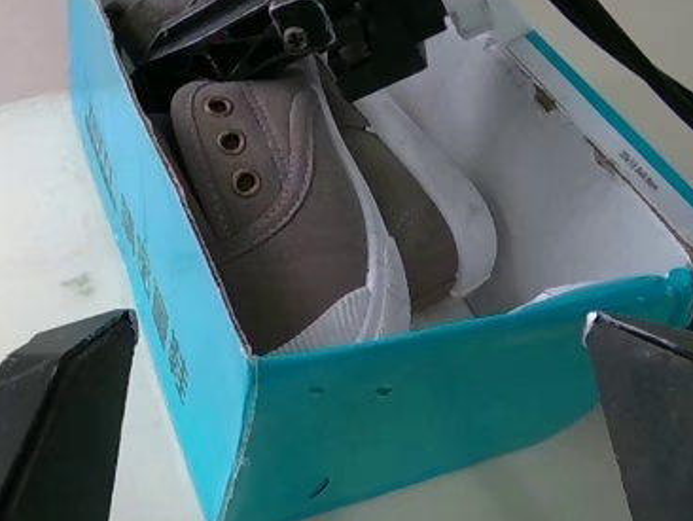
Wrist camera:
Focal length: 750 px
**Question:** What's the distance to the grey shoes at <302, 194> from the camera position? I need it in m. A rough figure will do. Use a full sentence.
**Answer:** Along the camera's viewing axis, the grey shoes at <302, 194> is 0.21 m out.

**Question:** Not the pixel distance, the real one: how far is pixel <514, 72> from the grey shoes at <302, 194>? I need it in m. A rough figure will do. Use a full sentence.
**Answer:** Measured in 3D, the distance from pixel <514, 72> to the grey shoes at <302, 194> is 0.08 m.

**Question:** i need the depth for pixel <284, 387>
I need it in m. A rough figure will do. Use a full sentence.
**Answer:** In camera coordinates, pixel <284, 387> has a depth of 0.14 m.

**Question:** Find the depth of pixel <514, 72>. I need it in m. A rough figure will do. Use a full sentence.
**Answer:** From the lens, pixel <514, 72> is about 0.24 m away.

**Question:** At what distance from the camera does pixel <167, 431> appear? I need it in m. A rough figure will do. Use a full sentence.
**Answer:** The depth of pixel <167, 431> is 0.22 m.

**Question:** Give the depth of pixel <455, 239> relative to the camera. I need it in m. A rough figure will do. Use a full sentence.
**Answer:** Pixel <455, 239> appears at a camera distance of 0.23 m.

**Question:** I want to know how far pixel <606, 143> is from the camera. I need it in m. A rough figure will do. Use a full sentence.
**Answer:** The z-distance from the camera to pixel <606, 143> is 0.21 m.

